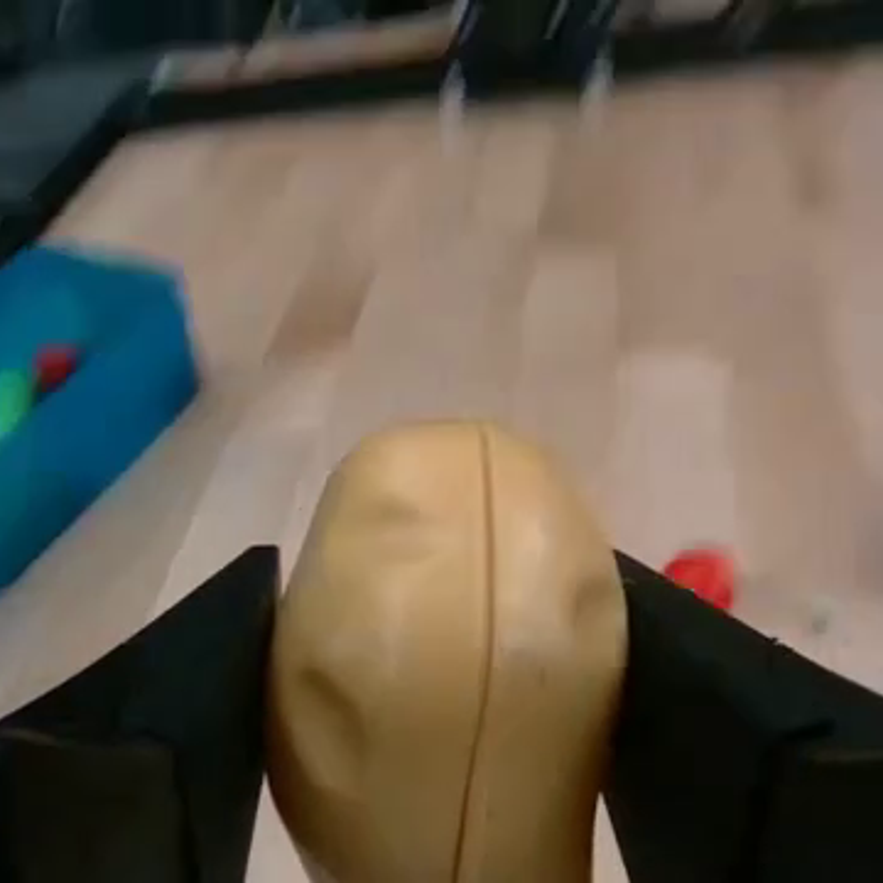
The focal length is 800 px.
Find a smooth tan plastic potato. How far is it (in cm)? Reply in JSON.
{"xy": [447, 658], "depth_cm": 7.3}
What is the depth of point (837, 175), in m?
0.449
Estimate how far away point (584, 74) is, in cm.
57.8
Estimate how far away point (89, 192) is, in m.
0.660
